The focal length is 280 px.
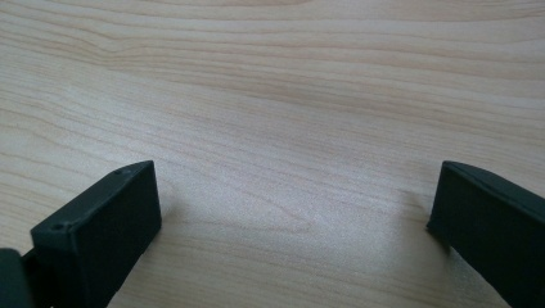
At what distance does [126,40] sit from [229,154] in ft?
0.274

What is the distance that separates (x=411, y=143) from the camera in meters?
0.111

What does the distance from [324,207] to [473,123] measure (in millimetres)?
74

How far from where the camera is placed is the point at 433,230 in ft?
0.313

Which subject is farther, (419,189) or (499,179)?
(419,189)

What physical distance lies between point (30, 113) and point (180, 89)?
6.4 centimetres

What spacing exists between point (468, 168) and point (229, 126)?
0.271 ft

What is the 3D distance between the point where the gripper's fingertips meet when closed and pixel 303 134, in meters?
0.015

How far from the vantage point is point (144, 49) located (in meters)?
0.134

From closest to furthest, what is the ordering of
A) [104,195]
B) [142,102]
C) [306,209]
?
1. [104,195]
2. [306,209]
3. [142,102]

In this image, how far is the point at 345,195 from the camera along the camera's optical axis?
101mm

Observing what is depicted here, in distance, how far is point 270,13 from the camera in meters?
0.145

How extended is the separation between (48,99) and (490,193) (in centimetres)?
16.3

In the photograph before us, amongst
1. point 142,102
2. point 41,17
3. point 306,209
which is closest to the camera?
point 306,209

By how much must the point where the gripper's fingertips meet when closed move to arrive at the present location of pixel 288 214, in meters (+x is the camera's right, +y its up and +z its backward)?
(-0.003, -0.015, 0.014)

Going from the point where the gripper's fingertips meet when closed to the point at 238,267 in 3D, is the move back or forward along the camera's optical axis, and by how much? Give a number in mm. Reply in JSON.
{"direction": "back", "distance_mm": 21}

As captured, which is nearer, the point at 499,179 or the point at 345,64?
the point at 499,179

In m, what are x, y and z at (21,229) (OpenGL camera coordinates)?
(-0.087, -0.026, -0.097)

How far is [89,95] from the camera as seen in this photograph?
122 millimetres

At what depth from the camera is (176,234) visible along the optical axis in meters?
0.096

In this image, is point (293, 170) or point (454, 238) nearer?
point (454, 238)

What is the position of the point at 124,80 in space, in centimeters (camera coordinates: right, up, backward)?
(-6.7, 3.3, -12.6)

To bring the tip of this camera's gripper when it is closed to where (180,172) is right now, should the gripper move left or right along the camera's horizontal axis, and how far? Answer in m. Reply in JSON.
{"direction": "left", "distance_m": 0.043}

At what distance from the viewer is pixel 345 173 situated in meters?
0.105

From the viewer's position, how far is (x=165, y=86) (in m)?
0.124

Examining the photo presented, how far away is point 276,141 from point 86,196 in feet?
0.221

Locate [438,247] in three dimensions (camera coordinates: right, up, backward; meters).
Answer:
(0.056, -0.031, -0.093)
